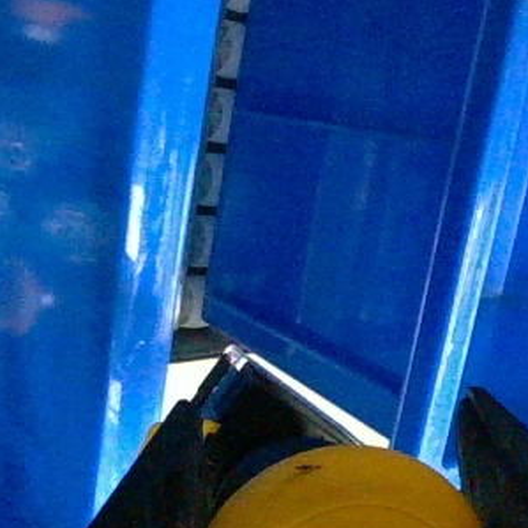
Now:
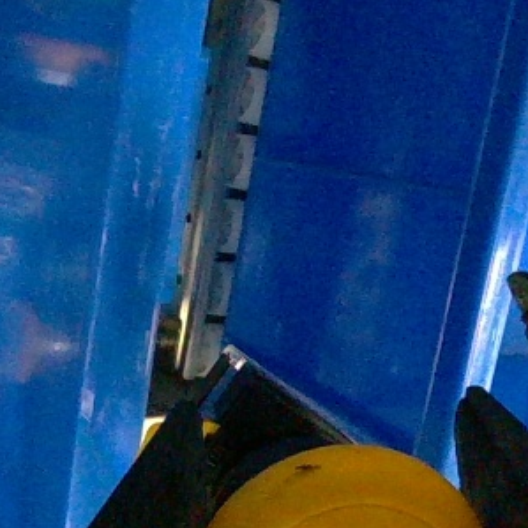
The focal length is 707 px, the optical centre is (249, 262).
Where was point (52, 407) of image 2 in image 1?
[75, 355]
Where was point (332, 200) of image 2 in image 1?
[314, 152]
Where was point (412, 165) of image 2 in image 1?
[394, 117]
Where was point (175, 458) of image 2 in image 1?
on the gripper
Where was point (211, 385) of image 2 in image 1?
on the gripper
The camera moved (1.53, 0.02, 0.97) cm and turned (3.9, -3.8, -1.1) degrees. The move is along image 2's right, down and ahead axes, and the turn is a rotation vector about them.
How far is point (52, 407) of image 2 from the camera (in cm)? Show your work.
Match in image 1: (75, 355)
Lens distortion: small
Without the rotation = (75, 355) rotated by (-3.9, 3.8, 1.1) degrees = (120, 400)
Parallax in x = 120 − 52 = 68 px
Pixels from centre = 120 − 249 = -129 px
Depth = (focal length × move right − pixels from centre × move ahead) ÷ parallax = (707 × 1.53 − (-129) × 0.97) ÷ 68 = (1081.71 − (-125.13)) ÷ 68 = 1206.84 ÷ 68 = 17.7 cm
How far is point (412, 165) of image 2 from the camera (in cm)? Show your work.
Match in image 1: (394, 117)
Lens distortion: small
Without the rotation = (394, 117) rotated by (-3.9, 3.8, 1.1) degrees = (444, 168)
Parallax in x = 444 − 412 = 32 px
Pixels from centre = 444 − 249 = 195 px
Depth = (focal length × move right − pixels from centre × move ahead) ÷ parallax = (707 × 1.53 − 195 × 0.97) ÷ 32 = (1081.71 − 189.15) ÷ 32 = 892.56 ÷ 32 = 27.9 cm
